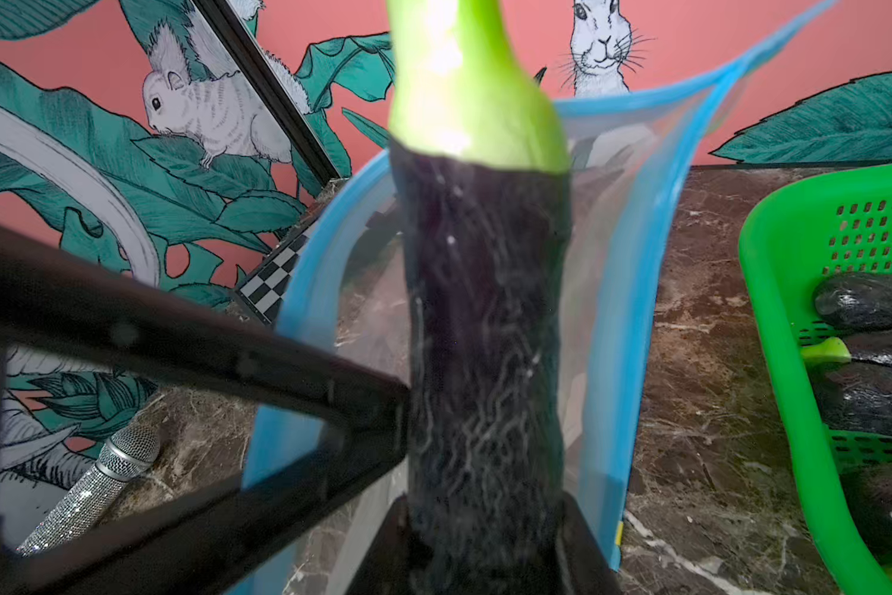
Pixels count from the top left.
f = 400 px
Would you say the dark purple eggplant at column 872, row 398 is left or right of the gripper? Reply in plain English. In this image, the dark purple eggplant at column 872, row 398 sits on the gripper's right.
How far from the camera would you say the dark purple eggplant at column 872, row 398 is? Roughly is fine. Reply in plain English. Relative to the camera, the dark purple eggplant at column 872, row 398 sits at a depth of 24 centimeters.
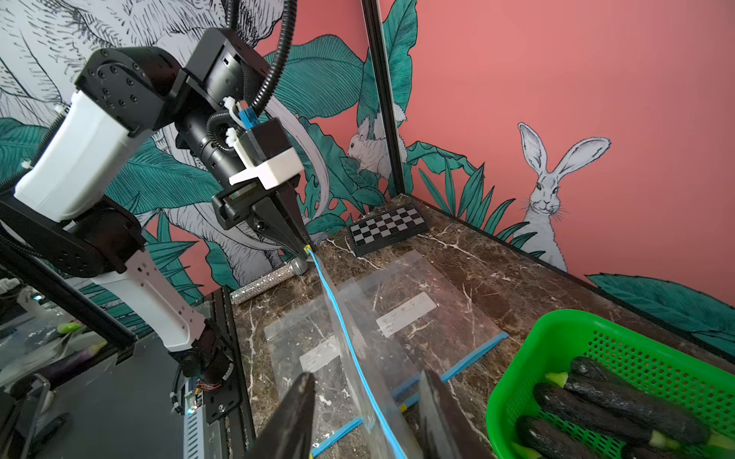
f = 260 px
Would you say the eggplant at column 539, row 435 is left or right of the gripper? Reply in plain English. In this image, the eggplant at column 539, row 435 sits on the gripper's right.
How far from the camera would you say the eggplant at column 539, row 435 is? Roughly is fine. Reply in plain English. Relative to the camera, the eggplant at column 539, row 435 sits at a depth of 36 centimeters.
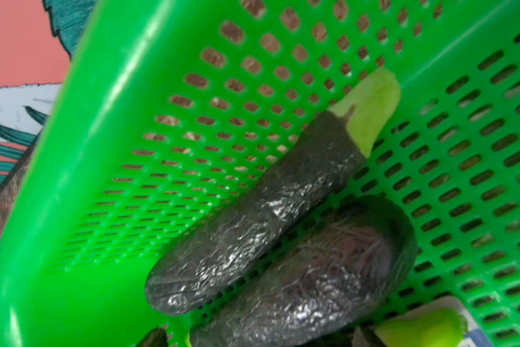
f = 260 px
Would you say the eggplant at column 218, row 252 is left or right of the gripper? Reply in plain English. In this image, the eggplant at column 218, row 252 sits on the gripper's left.
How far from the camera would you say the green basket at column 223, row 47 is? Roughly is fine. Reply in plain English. Relative to the camera, the green basket sits at a depth of 7 centimeters.
